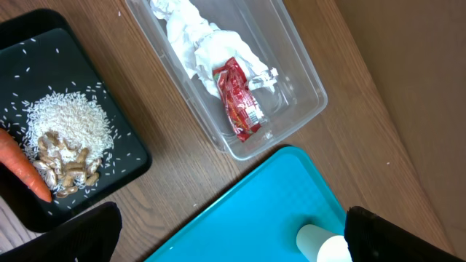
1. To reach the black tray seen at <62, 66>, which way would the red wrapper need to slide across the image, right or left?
Left
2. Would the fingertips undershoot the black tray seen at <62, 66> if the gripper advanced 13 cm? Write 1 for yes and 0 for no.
1
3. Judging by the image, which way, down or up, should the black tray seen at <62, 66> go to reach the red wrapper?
Down
